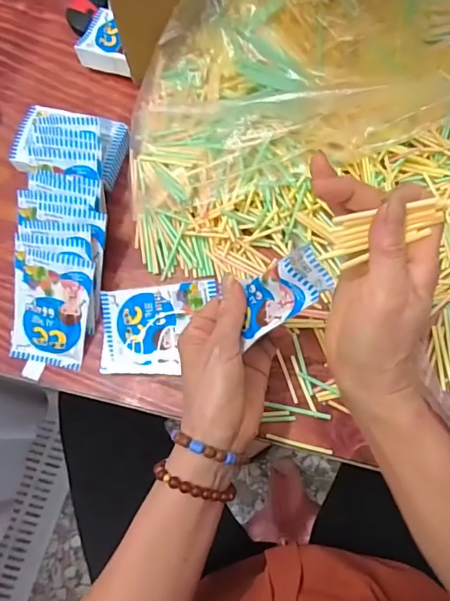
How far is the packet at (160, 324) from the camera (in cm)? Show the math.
Edges: (100, 294), (217, 294)
Actual size ~ 10.9 cm
Apparent size = 217 - 100 = 117 px
Focal length ~ 470 px
Distance = focal length * actual size / apparent size = 470 * 10.9 / 117 = 43.8 cm
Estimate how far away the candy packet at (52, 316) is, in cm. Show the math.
Edges: (52, 252), (52, 366)
Actual size ~ 10.6 cm
Apparent size = 366 - 252 = 114 px
Distance = focal length * actual size / apparent size = 470 * 10.6 / 114 = 43.7 cm
